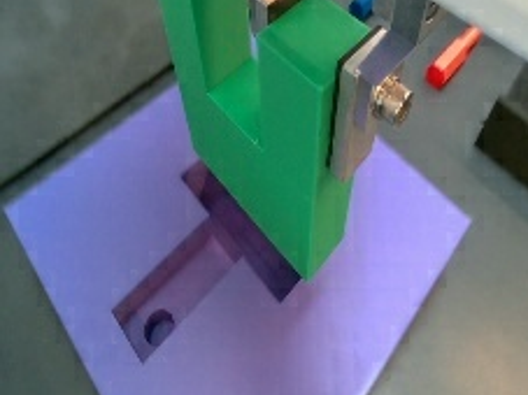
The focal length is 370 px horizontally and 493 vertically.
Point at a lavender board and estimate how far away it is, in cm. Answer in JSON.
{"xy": [252, 391], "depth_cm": 20.0}
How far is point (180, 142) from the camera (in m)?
0.277
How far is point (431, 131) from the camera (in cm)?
37.4
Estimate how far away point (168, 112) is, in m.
0.291
